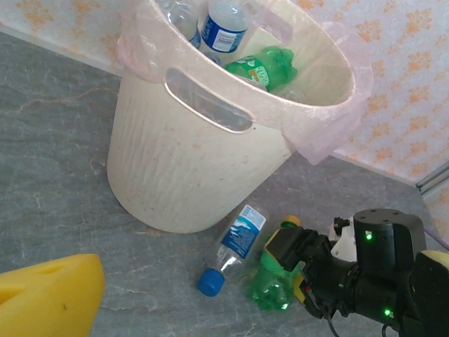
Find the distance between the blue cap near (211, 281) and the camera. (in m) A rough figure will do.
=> about 0.41 meters
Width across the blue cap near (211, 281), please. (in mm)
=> about 30 millimeters
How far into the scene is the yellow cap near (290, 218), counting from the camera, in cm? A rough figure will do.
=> about 54 centimeters
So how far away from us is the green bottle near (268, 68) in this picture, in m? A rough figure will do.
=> about 0.42 meters
